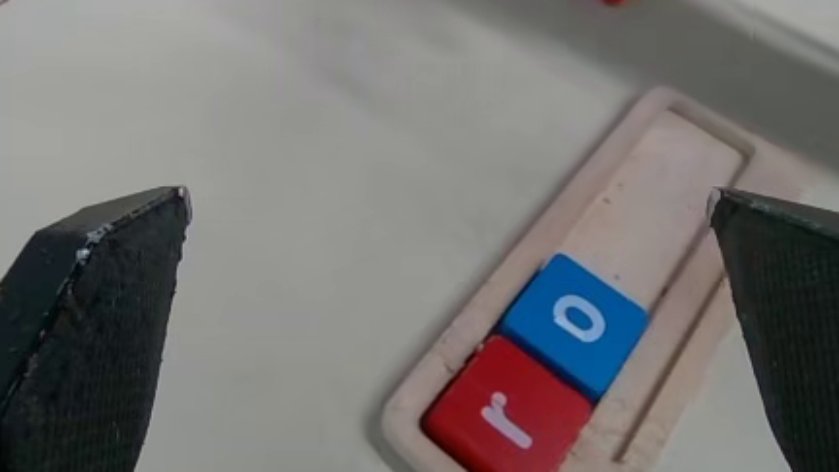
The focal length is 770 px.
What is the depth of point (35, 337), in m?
0.06
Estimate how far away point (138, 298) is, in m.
0.09
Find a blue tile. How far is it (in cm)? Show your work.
Location: (568, 321)
Endpoints: (526, 286), (624, 359)
Size in pixels = sqrt((624 - 526)^2 + (359 - 286)^2) = 122 px
Actual size ≈ 3.1 cm
Distance = focal length * actual size / size in pixels = 770 * 3.1 / 122 = 19.6 cm
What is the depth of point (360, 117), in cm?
24.4
